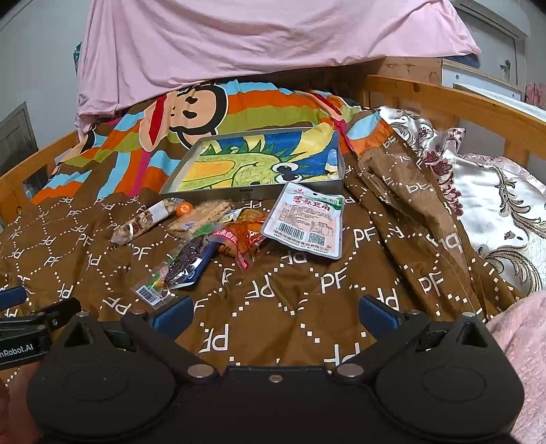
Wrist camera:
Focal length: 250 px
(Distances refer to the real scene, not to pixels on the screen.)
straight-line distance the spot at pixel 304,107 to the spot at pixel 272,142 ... 18.7 centimeters
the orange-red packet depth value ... 31.5 centimeters
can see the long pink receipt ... False
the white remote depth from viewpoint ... Not visible
